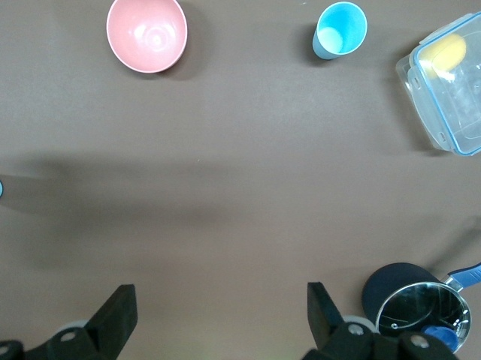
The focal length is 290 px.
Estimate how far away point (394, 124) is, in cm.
54.6
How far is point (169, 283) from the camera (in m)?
0.62
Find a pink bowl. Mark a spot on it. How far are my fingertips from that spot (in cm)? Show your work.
Where the fingertips would meet: pixel (223, 286), depth ~ 16.4 cm
Pink bowl: pixel (146, 29), depth ~ 51.7 cm
Ahead = object depth - fingertip depth = 51.7 - 16.4 = 35.3 cm
Right of the fingertips ~ -16.2 cm
Down from the fingertips ~ -33.2 cm
Straight-line distance = sqrt(ahead**2 + right**2 + down**2) = sqrt(35.3**2 + (-16.2)**2 + (-33.2)**2) = 51.1 cm
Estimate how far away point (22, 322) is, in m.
0.65
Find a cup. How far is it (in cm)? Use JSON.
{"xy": [341, 29], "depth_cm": 50.3}
